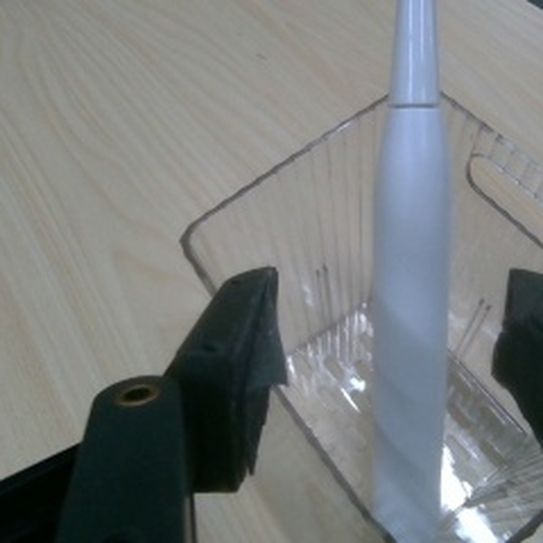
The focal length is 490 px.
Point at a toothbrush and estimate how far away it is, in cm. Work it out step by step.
Position in the image: (410, 281)
Opposite edges: (374, 270), (449, 272)
Span in pixels = sqrt((449 - 374)^2 + (272 - 270)^2) = 75 px
Real span ≈ 2.3 cm
Distance = focal length * real span / span in pixels = 490 * 2.3 / 75 = 15.0 cm
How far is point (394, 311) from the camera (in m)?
0.151
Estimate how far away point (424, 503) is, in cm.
16.1
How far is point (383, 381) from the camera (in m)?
0.157
